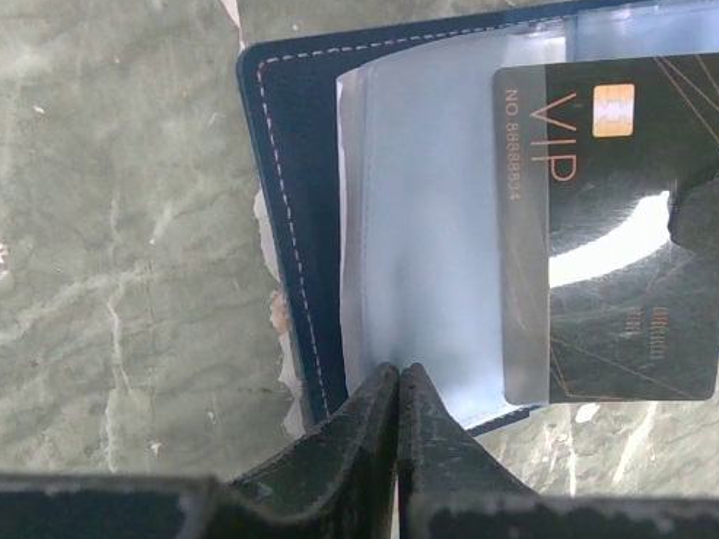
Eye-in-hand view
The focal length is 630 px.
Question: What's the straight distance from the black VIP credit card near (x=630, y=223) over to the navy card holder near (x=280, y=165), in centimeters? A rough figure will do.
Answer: 8

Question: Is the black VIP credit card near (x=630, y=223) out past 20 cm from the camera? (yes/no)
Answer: no

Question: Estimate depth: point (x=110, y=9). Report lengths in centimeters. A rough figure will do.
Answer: 12

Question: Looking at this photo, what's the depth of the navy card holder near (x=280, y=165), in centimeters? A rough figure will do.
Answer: 13

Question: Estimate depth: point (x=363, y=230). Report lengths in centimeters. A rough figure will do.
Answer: 14

